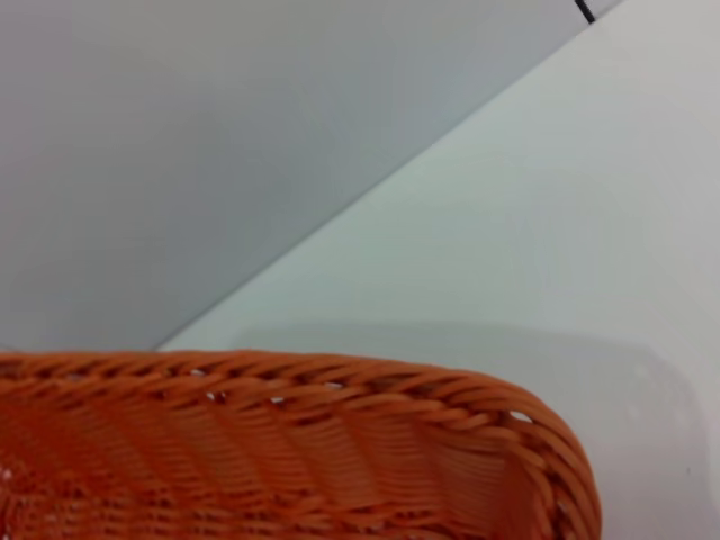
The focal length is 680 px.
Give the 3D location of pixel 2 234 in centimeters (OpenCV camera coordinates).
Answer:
(-19.6, -2.0, 36.9)

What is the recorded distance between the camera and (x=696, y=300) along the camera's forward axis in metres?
0.317

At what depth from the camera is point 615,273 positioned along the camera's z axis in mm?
342

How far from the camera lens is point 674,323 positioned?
31.8cm

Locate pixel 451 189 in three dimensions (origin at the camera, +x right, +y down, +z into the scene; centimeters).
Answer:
(5.2, -5.0, 41.8)

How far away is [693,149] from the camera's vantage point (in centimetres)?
35.2

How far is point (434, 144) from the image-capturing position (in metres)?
0.437

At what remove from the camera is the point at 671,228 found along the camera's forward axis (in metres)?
0.339

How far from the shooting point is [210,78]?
0.346m

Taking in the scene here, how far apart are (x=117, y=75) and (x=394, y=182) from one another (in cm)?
18.3

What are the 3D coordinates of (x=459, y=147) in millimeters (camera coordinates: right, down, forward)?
(58, -78, 429)

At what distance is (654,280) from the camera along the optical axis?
0.331 meters

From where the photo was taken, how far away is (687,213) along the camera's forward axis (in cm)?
33.8
